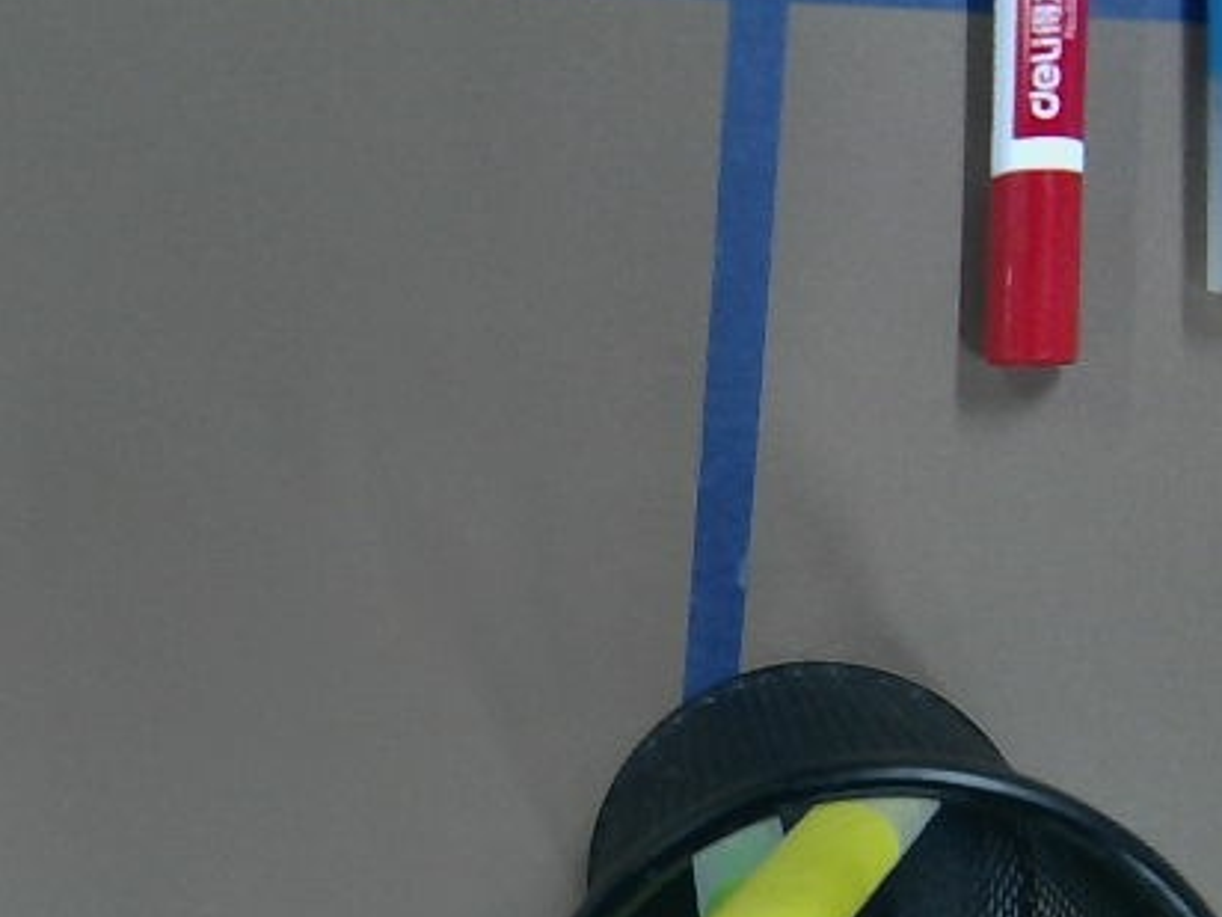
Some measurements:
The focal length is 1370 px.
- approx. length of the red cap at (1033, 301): 31mm
